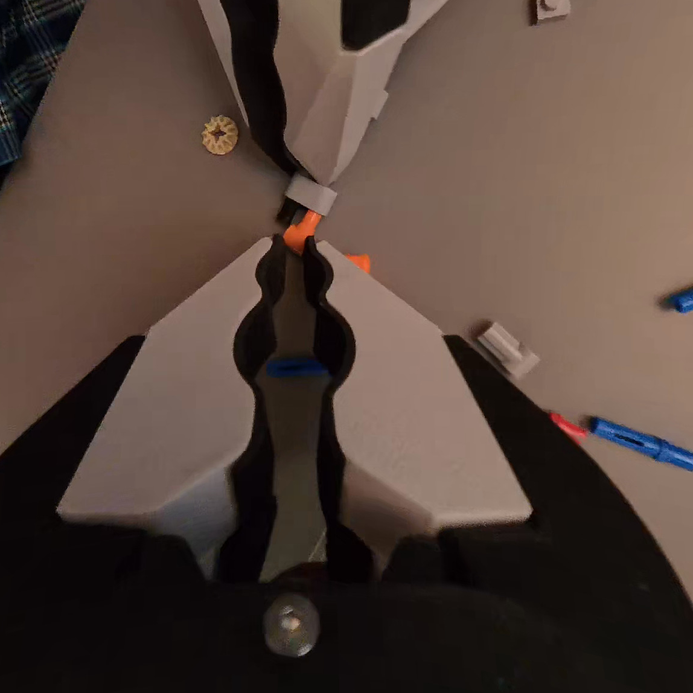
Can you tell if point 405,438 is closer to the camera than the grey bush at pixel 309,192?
yep
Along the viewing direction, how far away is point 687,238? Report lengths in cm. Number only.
13.4
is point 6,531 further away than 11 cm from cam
nope
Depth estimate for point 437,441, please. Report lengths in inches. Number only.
3.1
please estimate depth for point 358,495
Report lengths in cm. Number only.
7.4
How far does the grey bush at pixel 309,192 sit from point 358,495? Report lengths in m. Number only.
0.100
